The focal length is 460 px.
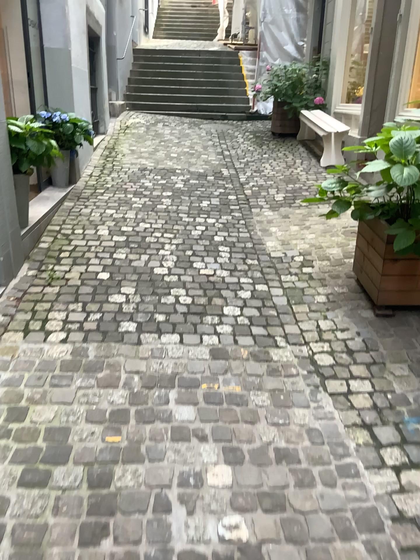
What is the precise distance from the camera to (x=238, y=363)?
2.32 meters

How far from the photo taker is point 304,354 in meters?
2.43

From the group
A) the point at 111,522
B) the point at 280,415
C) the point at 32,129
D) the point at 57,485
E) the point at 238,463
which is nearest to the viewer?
the point at 111,522

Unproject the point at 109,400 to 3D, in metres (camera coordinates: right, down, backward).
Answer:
(-0.43, 0.54, -1.99)

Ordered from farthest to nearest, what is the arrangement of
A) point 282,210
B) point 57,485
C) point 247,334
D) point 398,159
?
point 282,210 > point 247,334 > point 398,159 > point 57,485

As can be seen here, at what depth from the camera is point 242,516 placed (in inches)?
60.7

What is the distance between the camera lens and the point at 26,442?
1748mm

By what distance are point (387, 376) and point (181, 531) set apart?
4.14ft

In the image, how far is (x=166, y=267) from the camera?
3279 millimetres

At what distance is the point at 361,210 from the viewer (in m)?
2.61

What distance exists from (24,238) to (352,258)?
2247mm

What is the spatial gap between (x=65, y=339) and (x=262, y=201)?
282 cm

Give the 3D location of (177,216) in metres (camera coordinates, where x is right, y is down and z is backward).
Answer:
(-0.29, -0.52, -4.20)

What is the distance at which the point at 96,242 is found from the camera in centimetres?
355

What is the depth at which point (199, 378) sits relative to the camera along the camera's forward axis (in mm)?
2182

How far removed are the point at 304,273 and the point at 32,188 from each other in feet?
9.58

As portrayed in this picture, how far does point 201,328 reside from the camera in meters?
2.60

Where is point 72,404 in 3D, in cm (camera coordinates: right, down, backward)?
(-57, 55, -195)

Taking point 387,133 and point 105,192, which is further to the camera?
point 105,192

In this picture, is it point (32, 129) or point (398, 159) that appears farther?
point (32, 129)

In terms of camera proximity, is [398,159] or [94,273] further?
[94,273]

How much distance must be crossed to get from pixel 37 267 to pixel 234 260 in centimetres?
138

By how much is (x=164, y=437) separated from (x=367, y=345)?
48.9 inches
